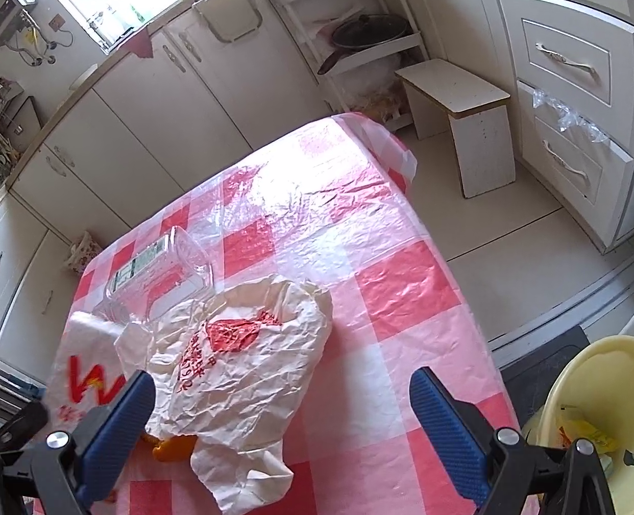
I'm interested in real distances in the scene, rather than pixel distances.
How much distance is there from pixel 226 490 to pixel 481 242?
28.25 inches

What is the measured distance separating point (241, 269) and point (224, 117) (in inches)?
41.81

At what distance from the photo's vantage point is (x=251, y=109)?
3.675 feet

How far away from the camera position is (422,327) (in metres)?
0.171

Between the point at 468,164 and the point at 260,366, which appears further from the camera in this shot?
the point at 468,164

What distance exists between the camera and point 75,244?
50.48 inches

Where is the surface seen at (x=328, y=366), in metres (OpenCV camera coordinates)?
(0.008, 0.065, 0.181)

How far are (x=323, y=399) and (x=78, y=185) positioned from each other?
152.2 centimetres

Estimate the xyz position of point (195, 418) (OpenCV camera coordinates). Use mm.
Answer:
(-60, 81, 134)

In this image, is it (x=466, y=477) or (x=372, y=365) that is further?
(x=372, y=365)

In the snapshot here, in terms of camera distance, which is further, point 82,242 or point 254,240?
point 82,242

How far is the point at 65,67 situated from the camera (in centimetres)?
107.6

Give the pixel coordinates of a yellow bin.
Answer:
(610, 403)

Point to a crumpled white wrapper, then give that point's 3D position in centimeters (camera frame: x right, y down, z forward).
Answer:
(242, 363), at (-3.7, 5.3, 14.9)

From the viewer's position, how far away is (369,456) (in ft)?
0.447

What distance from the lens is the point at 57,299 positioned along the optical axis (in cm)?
112.7

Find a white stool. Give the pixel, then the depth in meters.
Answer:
[462,118], 0.597 meters

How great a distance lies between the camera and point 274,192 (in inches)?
12.79

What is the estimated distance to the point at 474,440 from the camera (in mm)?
68

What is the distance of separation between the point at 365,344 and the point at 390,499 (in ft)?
0.300
